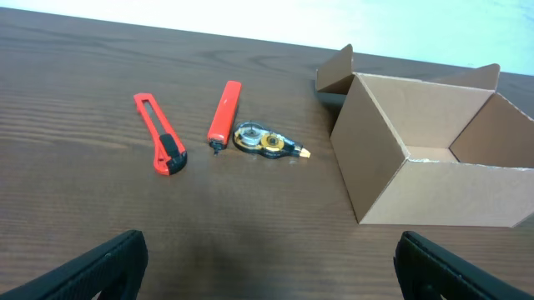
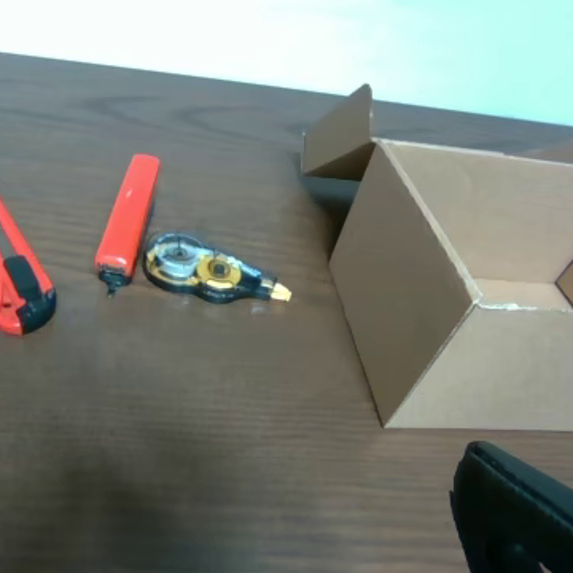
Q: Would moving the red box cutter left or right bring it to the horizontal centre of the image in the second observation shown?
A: right
